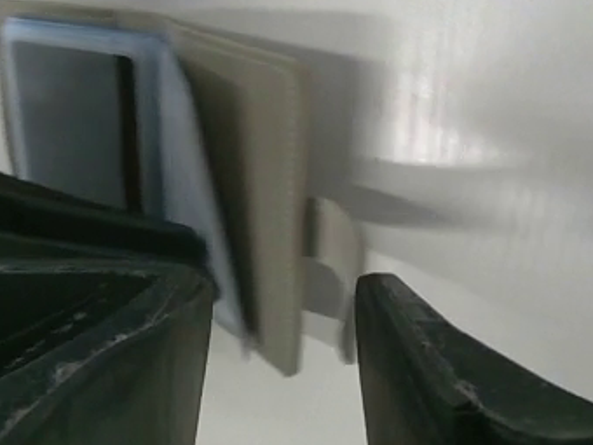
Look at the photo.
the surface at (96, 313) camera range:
8 in
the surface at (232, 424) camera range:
11 in
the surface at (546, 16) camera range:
7 in
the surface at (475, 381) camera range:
3 in
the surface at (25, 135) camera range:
11 in
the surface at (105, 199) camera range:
10 in
